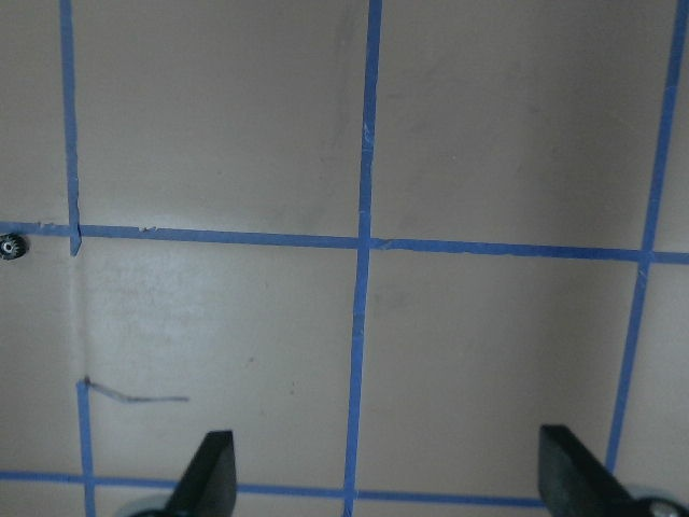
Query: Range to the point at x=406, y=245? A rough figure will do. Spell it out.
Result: Forty-three centimetres
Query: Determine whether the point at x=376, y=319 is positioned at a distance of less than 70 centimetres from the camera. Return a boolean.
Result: True
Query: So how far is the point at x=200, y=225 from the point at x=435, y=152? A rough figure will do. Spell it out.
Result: Twenty-one centimetres
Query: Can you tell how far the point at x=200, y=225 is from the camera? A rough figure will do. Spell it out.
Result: Forty-two centimetres
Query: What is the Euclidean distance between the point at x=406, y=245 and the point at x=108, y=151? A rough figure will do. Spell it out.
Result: Twenty-six centimetres
